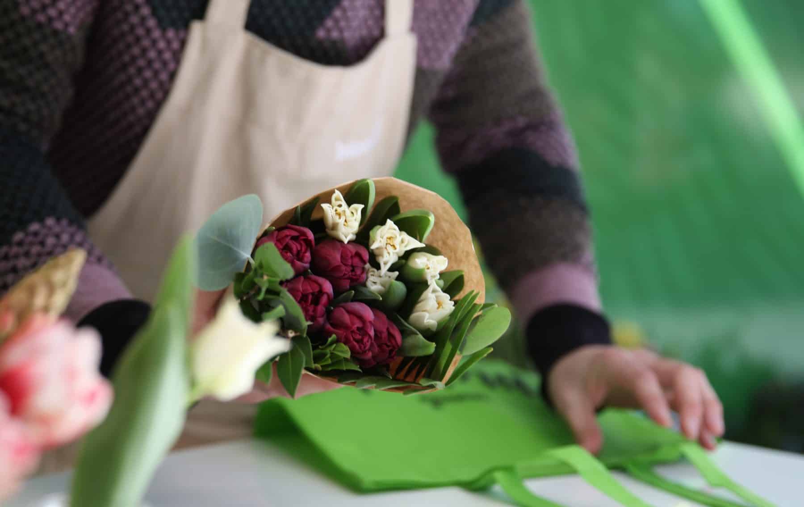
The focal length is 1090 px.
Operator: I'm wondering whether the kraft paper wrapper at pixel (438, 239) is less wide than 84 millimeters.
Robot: No
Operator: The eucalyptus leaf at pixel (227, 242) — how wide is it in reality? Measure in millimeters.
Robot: 40 millimeters
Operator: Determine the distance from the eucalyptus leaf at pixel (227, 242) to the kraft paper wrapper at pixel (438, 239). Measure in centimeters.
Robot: 24.5 centimeters
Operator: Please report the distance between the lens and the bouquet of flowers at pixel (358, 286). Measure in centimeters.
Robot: 88.0 centimeters
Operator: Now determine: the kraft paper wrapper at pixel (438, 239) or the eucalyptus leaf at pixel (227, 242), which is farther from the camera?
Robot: The kraft paper wrapper
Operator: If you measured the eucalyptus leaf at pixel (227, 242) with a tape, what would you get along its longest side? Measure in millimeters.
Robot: 77 millimeters
